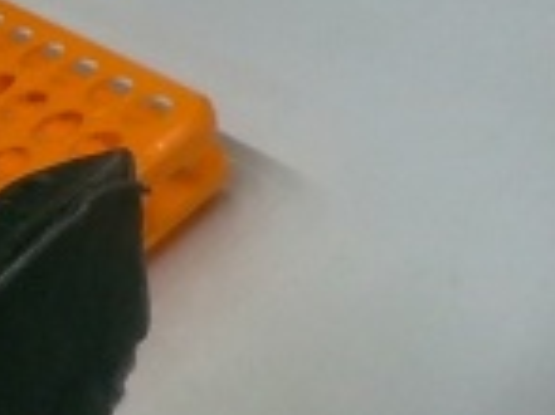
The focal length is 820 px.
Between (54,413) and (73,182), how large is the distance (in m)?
0.021

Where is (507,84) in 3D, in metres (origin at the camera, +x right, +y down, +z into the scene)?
(0.099, -0.053, 0.340)

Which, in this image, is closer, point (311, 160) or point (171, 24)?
point (311, 160)

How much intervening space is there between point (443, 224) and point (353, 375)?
2.65 inches

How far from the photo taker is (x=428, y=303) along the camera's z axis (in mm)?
273

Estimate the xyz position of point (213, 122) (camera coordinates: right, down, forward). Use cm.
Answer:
(-2.1, -3.1, 30.1)

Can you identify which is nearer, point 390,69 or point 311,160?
point 311,160

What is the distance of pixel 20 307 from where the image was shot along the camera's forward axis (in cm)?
7.2

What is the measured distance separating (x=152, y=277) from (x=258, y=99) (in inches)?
3.95

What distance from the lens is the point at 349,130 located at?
1.128ft

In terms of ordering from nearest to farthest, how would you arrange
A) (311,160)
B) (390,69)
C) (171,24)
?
(311,160)
(390,69)
(171,24)

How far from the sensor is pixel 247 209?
326 millimetres

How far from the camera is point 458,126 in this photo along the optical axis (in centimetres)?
33.0

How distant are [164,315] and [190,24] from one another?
18.4 centimetres

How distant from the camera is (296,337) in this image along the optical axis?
0.913ft

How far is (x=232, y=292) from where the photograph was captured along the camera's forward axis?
11.79 inches

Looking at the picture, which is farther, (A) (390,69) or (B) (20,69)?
(A) (390,69)

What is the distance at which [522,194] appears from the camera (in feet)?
0.970

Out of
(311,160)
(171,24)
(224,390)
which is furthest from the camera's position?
(171,24)

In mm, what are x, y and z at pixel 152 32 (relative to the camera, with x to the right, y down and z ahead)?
(-61, -90, 433)

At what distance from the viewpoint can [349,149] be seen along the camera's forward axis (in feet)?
1.104
